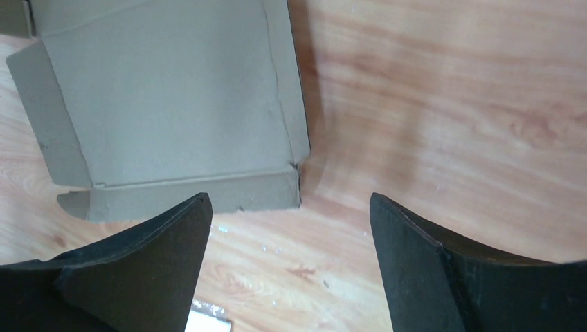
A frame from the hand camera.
What lateral offset do the fingertips have to make up to be aligned with the cardboard box at <158, 79>? Measure in inches.
left 3.7
Approach-axis distance from fingertips to the cardboard box at <158, 79>, please. Measure in inches. Just the number.
4.3
